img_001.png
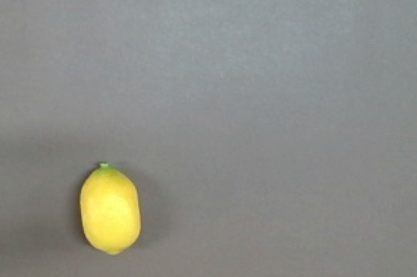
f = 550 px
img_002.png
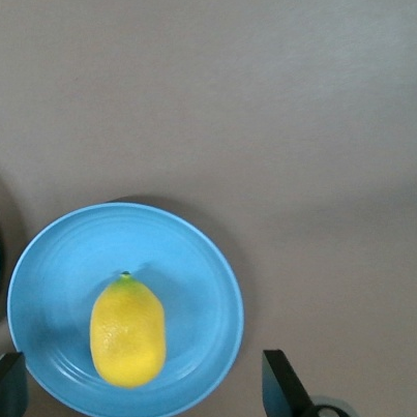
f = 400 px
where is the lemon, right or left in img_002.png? left
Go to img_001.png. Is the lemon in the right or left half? left
